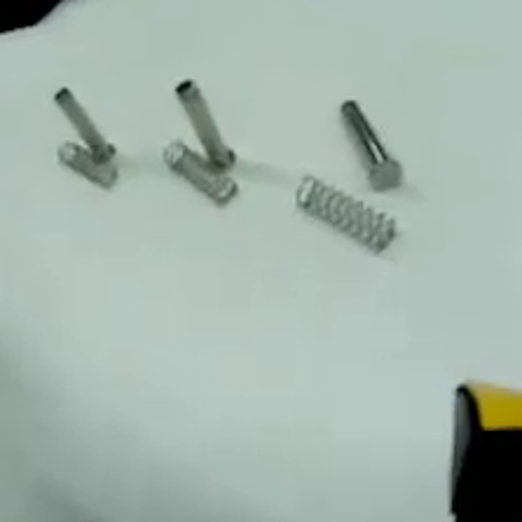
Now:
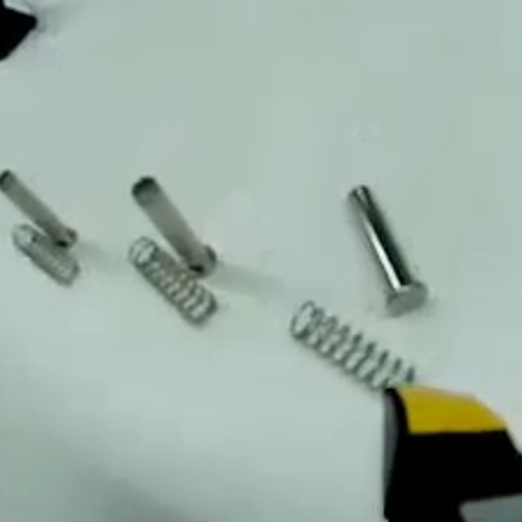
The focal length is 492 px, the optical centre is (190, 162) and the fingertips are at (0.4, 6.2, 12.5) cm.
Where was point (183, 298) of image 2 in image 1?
[210, 184]
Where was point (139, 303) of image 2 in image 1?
[170, 194]
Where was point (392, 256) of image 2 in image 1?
[376, 145]
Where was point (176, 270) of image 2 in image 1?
[204, 165]
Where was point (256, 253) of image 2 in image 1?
[267, 155]
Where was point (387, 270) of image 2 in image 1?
[371, 155]
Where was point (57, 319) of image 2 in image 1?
[97, 217]
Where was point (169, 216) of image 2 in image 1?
[203, 116]
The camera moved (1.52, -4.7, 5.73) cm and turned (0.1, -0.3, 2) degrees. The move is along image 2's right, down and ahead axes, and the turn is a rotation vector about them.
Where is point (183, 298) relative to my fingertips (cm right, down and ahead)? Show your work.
Same point in image 1: (210, 184)
Lens distortion: small
Without the rotation = (210, 184) rotated by (-0.1, 0.3, -2) degrees = (213, 184)
Parallax in y = 184 − 298 = -114 px
Pixels from centre = 184 − 162 = 22 px
Depth = (focal length × move down − pixels from centre × move ahead) ÷ parallax = (492 × (-4.7) − 22 × 5.73) ÷ (-114) = (-2312.4 − 126.06) ÷ (-114) = -2438.46 ÷ (-114) = 21.4 cm
Right of the camera ≈ -0.3 cm
Down from the camera ≈ 6.1 cm
From the fingertips = (right, down, depth) − fingertips = (-0.3, 6.1, 21.4) − (0.4, 6.2, 12.5) = (-0.7, -0.1, 8.9) cm
If I closed now, would that point be between the fingertips? no
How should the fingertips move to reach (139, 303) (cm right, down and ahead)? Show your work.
Same point in image 1: (170, 194)
Lens distortion: small
Without the rotation = (170, 194) rotated by (-0.1, 0.3, -2) degrees = (174, 195)
Parallax in y = 195 − 303 = -108 px
Pixels from centre = 195 − 162 = 33 px
Depth = (focal length × move down − pixels from centre × move ahead) ÷ parallax = (492 × (-4.7) − 33 × 5.73) ÷ (-108) = (-2312.4 − 189.09) ÷ (-108) = -2501.49 ÷ (-108) = 23.2 cm
Right of the camera ≈ -2.5 cm
Down from the camera ≈ 6.8 cm
From the fingertips = (right, down, depth) − fingertips = (-2.5, 6.8, 23.2) − (0.4, 6.2, 12.5) = (-2.9, 0.6, 10.7) cm
If I closed now, would that point be between the fingertips? no
